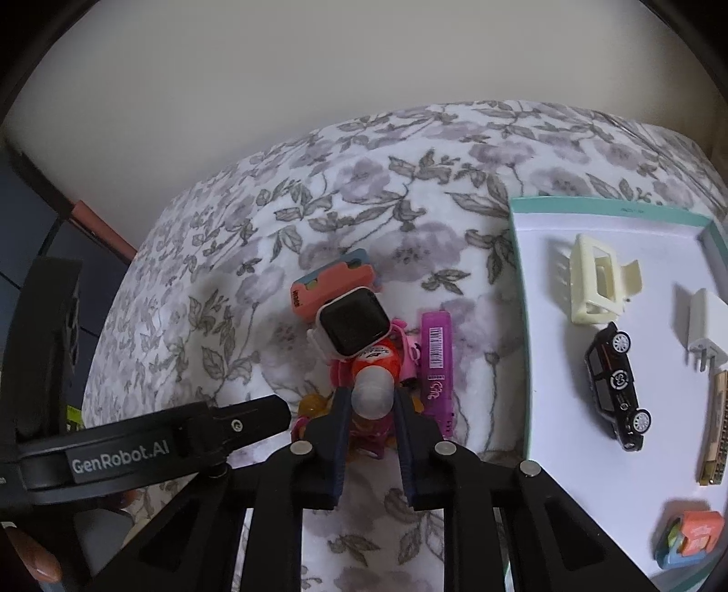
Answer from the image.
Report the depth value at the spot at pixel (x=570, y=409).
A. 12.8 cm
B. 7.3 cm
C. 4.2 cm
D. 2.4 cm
A.
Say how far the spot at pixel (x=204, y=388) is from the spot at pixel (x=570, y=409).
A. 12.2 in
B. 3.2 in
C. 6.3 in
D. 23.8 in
A.
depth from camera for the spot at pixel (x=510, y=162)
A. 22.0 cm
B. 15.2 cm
A.
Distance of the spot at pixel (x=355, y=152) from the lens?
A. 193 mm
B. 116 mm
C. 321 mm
C.
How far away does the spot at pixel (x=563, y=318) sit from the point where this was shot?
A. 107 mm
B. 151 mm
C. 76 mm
B.
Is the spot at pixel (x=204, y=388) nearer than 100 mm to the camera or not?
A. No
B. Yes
A.
